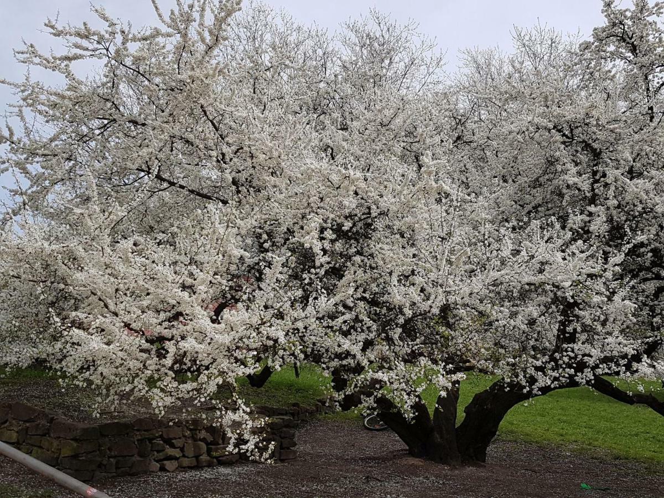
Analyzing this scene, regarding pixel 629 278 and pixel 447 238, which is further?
pixel 629 278

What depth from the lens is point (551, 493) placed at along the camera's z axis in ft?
27.3

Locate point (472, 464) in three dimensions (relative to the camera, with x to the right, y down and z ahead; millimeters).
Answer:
(2249, 3456, 9586)

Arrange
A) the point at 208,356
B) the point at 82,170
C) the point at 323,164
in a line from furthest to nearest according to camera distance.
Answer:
the point at 82,170
the point at 323,164
the point at 208,356

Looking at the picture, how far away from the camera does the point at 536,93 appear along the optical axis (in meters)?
9.08

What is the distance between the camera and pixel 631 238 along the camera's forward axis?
8.16m

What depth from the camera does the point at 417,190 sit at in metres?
6.67

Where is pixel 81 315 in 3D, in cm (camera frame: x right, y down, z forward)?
(-218, 58, 521)

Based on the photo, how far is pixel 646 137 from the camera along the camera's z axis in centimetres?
834

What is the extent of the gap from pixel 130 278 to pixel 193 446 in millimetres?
3742

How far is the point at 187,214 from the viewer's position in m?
8.54

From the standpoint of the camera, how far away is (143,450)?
7762 mm

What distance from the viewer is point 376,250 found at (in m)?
6.82

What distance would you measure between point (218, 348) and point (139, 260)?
112 centimetres

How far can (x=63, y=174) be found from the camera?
789cm

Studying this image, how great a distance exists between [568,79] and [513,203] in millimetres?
3528

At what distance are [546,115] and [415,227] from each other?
3410 millimetres

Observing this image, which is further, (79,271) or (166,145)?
(166,145)

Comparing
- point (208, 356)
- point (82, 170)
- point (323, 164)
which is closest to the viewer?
point (208, 356)

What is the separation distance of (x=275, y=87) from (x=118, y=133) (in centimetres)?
241

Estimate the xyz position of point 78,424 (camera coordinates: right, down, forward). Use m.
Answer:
(-3.10, 2.15, 7.32)

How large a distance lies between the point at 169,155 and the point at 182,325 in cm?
301

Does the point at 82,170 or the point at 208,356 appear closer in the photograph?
the point at 208,356
